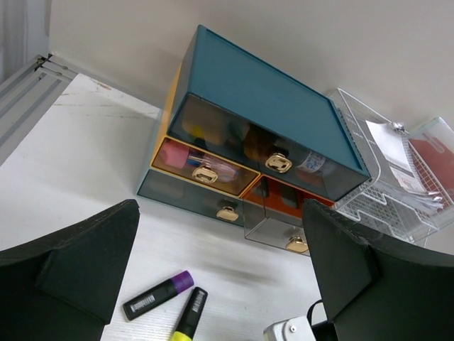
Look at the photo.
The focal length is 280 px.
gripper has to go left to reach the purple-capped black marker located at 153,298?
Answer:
yes
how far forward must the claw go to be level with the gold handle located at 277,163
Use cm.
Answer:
19
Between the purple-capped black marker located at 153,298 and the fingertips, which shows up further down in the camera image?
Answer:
the purple-capped black marker located at 153,298
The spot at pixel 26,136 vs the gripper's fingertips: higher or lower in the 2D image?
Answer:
higher
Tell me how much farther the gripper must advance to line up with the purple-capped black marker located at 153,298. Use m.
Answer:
0.03
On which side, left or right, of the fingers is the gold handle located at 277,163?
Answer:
right
